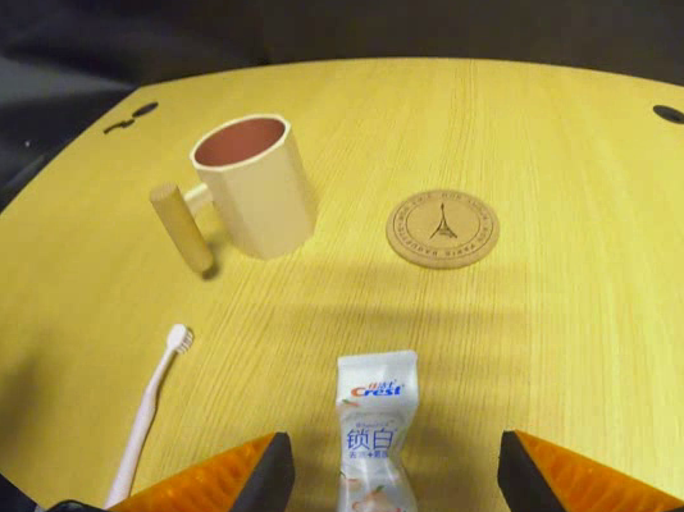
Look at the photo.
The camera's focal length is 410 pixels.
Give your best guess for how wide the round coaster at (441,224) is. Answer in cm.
8.7 centimeters.
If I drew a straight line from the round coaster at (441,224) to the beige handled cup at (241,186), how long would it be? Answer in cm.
15.6 centimeters.
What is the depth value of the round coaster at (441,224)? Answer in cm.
32.6 centimeters.
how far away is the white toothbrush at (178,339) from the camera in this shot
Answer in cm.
26.6 centimeters.
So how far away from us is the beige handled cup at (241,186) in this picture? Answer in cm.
26.5 centimeters.
